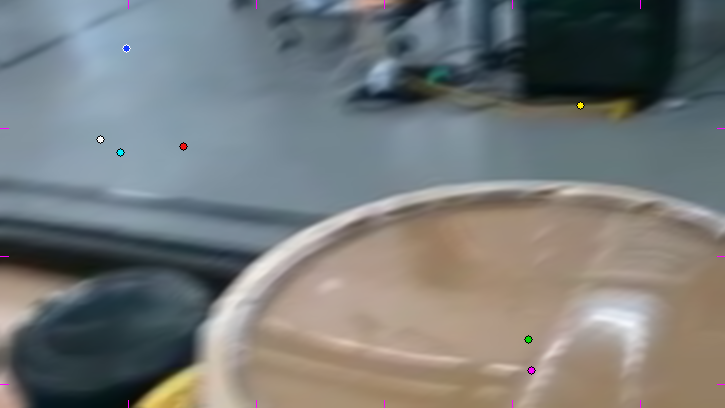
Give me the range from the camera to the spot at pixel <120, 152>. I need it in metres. Roughly 2.94 m from the viewpoint.
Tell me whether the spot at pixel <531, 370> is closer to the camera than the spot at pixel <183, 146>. yes
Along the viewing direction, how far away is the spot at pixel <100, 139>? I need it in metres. I'd estimate 3.05 m.
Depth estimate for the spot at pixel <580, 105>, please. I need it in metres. Depth: 2.86 m.
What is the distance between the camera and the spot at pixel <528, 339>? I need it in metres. Approximately 0.08 m.
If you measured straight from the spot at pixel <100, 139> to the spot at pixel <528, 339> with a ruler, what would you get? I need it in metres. Looks like 3.12 m.
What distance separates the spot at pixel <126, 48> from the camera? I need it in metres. That's 3.93 m.
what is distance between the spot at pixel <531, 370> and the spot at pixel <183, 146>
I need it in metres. Estimated: 2.91 m.
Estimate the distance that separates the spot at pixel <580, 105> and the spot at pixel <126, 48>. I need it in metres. They're about 2.11 m apart.
